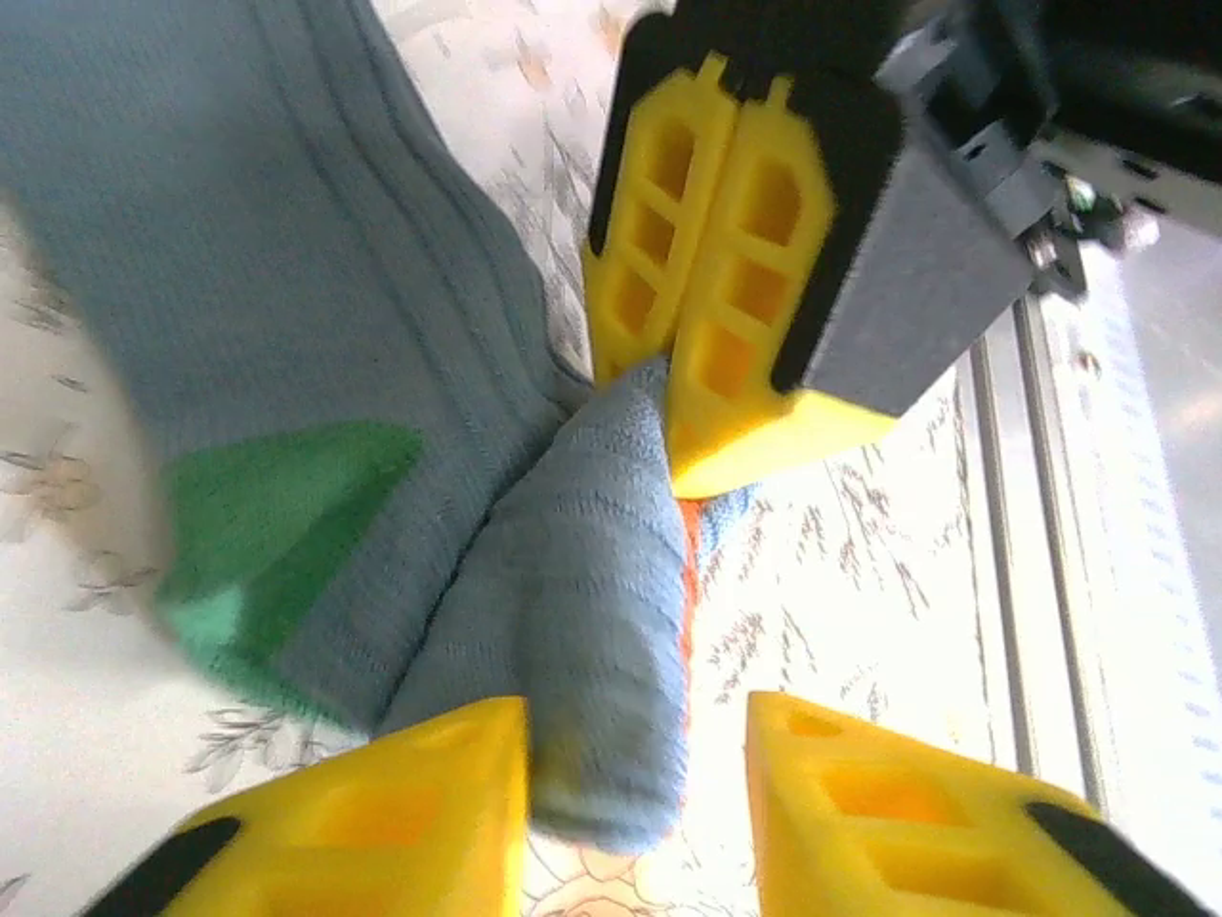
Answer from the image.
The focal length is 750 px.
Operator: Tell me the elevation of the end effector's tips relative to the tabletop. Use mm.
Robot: 49 millimetres
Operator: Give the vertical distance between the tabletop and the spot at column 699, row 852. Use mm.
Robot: 0 millimetres
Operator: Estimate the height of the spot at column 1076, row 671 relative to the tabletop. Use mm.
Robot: 0 millimetres
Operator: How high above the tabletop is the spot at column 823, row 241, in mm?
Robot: 83 millimetres
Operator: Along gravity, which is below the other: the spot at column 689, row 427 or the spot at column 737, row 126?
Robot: the spot at column 689, row 427
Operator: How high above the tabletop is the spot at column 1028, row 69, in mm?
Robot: 102 millimetres
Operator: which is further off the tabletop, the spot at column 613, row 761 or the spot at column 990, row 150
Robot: the spot at column 990, row 150
